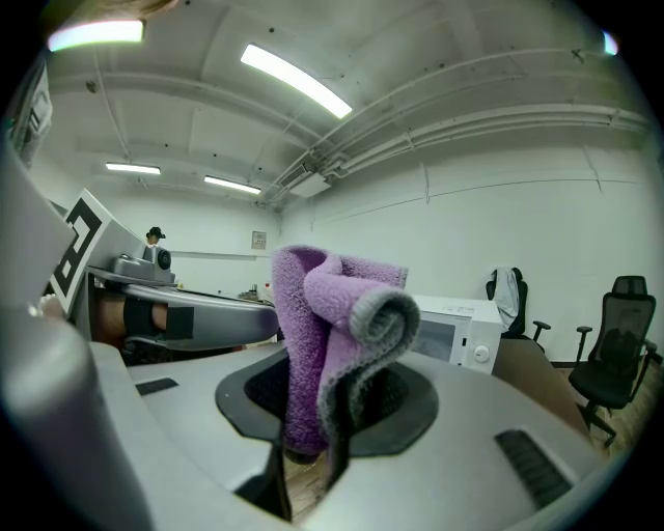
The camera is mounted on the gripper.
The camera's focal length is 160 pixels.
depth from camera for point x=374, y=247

roughly 2553 mm

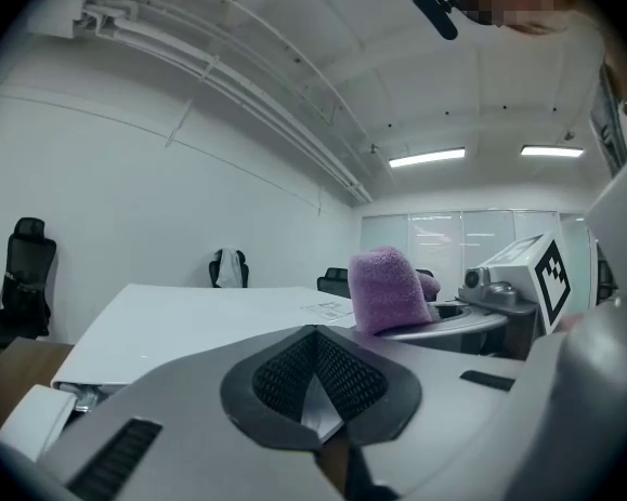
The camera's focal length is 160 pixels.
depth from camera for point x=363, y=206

roughly 3917 mm

